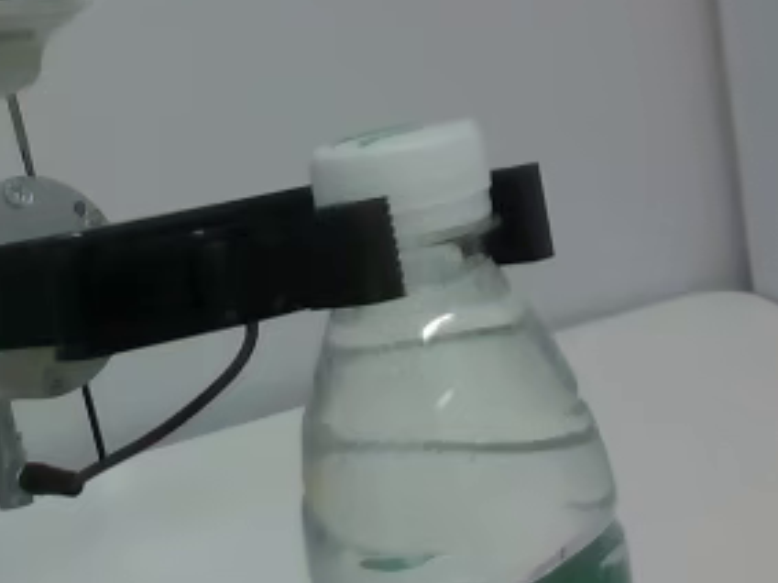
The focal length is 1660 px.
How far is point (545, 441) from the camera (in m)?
0.331
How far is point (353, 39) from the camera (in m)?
0.830
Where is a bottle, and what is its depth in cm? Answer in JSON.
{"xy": [430, 548], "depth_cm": 32.9}
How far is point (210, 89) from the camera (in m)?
0.824
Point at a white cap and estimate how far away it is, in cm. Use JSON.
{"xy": [430, 171], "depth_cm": 32.6}
